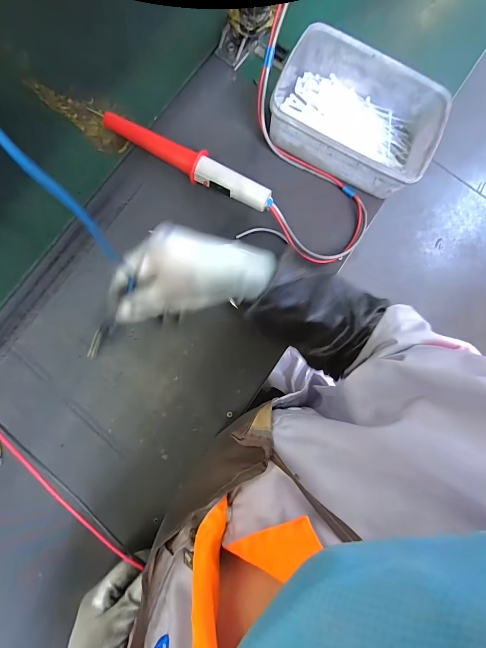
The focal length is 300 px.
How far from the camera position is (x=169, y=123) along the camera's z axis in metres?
0.440

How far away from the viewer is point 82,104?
43.9 centimetres

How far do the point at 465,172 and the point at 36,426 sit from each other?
1769mm

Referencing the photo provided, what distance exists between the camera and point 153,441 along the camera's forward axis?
405 mm

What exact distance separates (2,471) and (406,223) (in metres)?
1.469

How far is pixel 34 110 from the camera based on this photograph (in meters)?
0.440

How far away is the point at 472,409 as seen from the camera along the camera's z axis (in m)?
0.169

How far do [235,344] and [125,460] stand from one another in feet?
0.684

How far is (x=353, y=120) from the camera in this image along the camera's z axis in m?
0.457

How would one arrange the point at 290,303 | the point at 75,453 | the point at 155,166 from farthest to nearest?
the point at 155,166 → the point at 75,453 → the point at 290,303

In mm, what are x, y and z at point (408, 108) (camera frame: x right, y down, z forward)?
(247, -322, 454)

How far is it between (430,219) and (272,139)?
3.646 ft

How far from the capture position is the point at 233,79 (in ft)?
1.496

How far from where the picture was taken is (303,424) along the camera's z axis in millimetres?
240

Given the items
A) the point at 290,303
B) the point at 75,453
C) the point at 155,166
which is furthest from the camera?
the point at 155,166

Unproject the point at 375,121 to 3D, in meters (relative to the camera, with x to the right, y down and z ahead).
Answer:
(0.201, -0.306, 0.461)

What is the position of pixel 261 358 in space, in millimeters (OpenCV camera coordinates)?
(26, 48, 423)

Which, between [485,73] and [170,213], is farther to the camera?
[485,73]

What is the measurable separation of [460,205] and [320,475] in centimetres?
148.8

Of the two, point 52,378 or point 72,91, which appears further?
point 72,91

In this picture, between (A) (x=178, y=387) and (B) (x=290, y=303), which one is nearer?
(B) (x=290, y=303)

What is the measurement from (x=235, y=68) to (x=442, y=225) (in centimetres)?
116.3

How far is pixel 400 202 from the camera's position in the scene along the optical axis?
1268 mm
